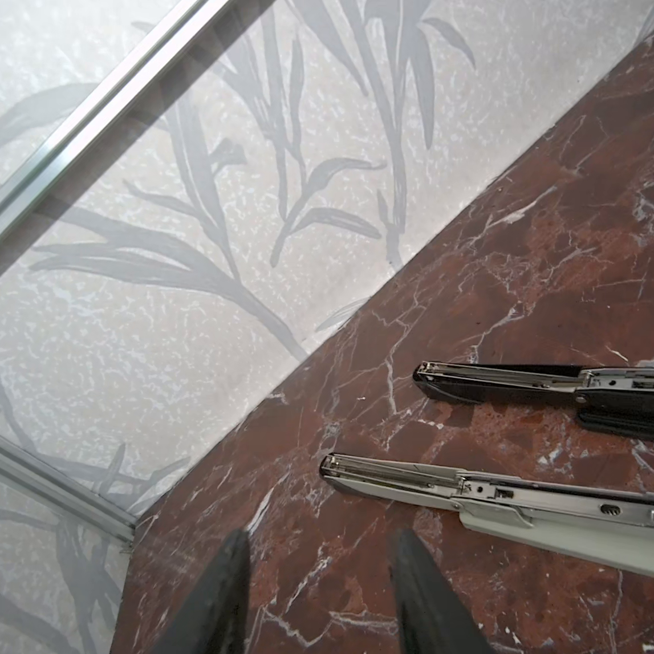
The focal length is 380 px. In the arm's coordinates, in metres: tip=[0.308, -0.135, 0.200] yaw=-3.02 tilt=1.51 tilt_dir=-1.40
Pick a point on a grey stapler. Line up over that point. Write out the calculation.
Grey stapler: pixel (574, 517)
Spot straight below the gripper: below the picture
Error right in the picture: about 0.052 m
Error up in the picture: about 0.076 m
Picture right, in the arm's axes = (cos(yaw), sin(yaw)) = (cos(-3.02), sin(-3.02)) = (-0.993, -0.121)
Picture up, in the arm's axes = (-sin(yaw), cos(yaw)) = (0.121, -0.993)
Move = error right * picture right + error up * picture up = 0.052 * (-0.993, -0.121) + 0.076 * (0.121, -0.993) = (-0.042, -0.082) m
New position = tip + move = (0.308, -0.135) + (-0.042, -0.082) = (0.266, -0.217) m
Distance to move = sqrt((-0.042)^2 + (-0.082)^2) = 0.092 m
Lined up before moving (within 0.02 m)? 0.092 >= 0.02, so no
